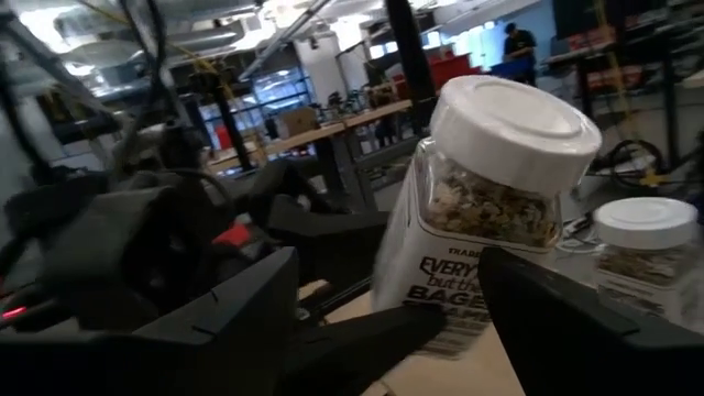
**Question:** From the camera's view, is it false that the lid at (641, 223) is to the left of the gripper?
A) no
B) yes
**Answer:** B

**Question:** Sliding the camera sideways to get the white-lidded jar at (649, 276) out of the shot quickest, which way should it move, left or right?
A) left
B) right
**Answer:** A

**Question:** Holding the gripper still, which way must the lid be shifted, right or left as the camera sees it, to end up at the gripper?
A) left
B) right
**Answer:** A

